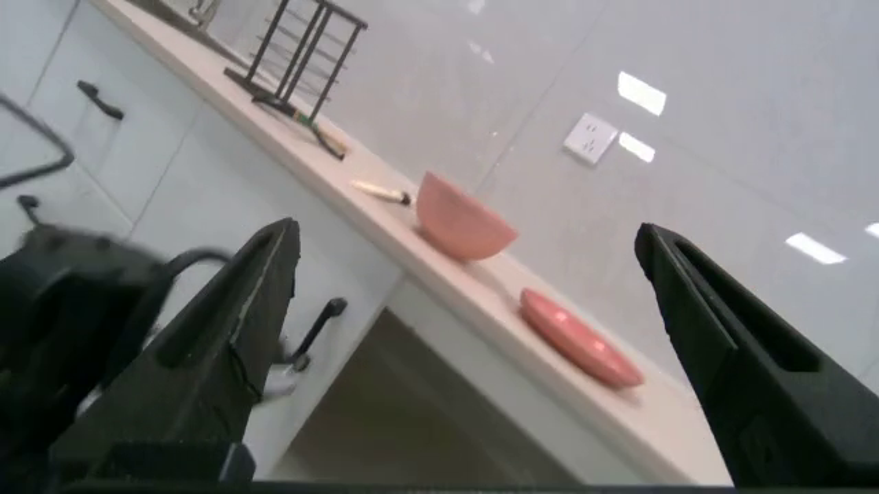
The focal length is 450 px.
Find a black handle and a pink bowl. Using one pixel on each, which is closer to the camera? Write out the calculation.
Black handle: pixel (111, 110), depth ≈ 67.3 cm
Pink bowl: pixel (464, 231), depth ≈ 52.6 cm
Comparison: 52.6 < 67.3
Closer: pink bowl
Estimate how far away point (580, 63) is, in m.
1.00
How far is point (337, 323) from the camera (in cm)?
50.5
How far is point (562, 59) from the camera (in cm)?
101.4
